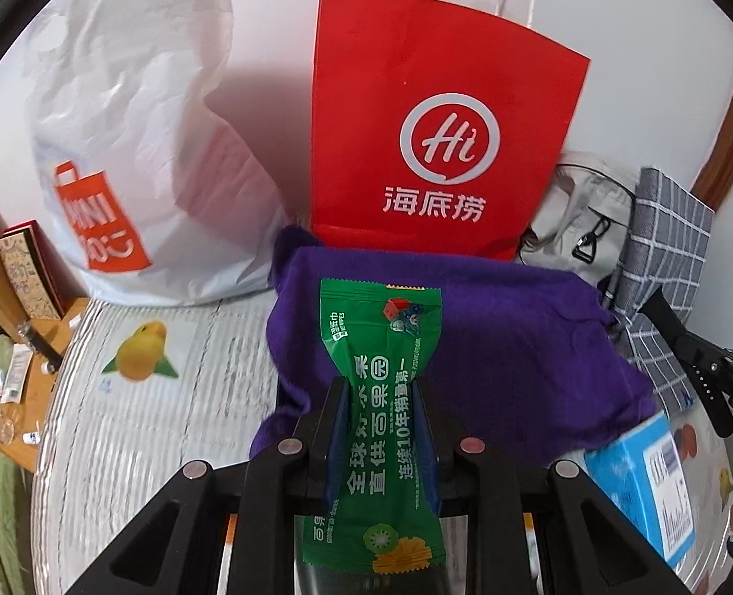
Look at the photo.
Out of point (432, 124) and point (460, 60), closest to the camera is point (460, 60).
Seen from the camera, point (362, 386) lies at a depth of 11.4 centimetres.
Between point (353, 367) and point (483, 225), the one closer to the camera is point (353, 367).
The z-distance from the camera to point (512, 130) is 21.9 centimetres.
